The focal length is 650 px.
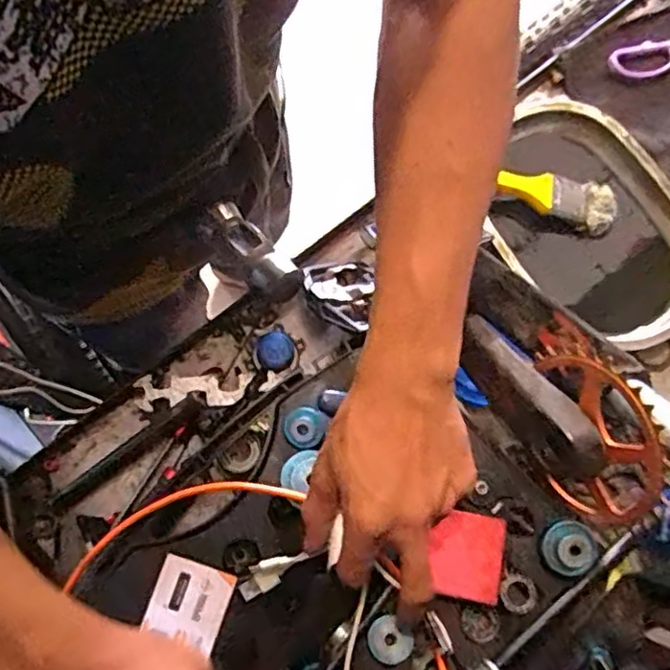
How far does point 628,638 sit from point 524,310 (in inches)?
9.00

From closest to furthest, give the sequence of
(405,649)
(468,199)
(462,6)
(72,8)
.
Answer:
(72,8) < (462,6) < (468,199) < (405,649)

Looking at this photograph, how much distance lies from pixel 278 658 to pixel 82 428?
23.3 centimetres

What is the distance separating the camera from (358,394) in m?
0.390

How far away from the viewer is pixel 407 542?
381 millimetres

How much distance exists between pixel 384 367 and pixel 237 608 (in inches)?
7.66

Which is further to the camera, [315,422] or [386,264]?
[315,422]

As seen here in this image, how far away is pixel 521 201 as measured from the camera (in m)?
0.577

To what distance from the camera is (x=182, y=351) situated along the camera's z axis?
1.800ft

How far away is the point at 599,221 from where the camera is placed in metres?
0.572

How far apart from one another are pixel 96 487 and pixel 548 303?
376mm

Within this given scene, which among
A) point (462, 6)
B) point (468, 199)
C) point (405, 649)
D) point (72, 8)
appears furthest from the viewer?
point (405, 649)

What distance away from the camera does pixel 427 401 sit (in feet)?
1.282

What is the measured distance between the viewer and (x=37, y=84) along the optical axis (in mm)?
261

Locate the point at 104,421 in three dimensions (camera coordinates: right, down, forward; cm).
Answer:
(-18.7, 7.0, 51.7)

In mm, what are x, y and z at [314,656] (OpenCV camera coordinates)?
(-14, 220, 444)

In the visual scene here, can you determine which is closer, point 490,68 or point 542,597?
point 490,68

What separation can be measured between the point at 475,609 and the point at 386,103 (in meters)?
0.347

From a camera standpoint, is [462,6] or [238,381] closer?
[462,6]

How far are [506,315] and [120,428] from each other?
0.313 metres

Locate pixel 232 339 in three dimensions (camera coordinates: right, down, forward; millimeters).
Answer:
(-86, 4, 542)

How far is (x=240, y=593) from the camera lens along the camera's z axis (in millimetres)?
434

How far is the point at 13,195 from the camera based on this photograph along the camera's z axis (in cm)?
31.3
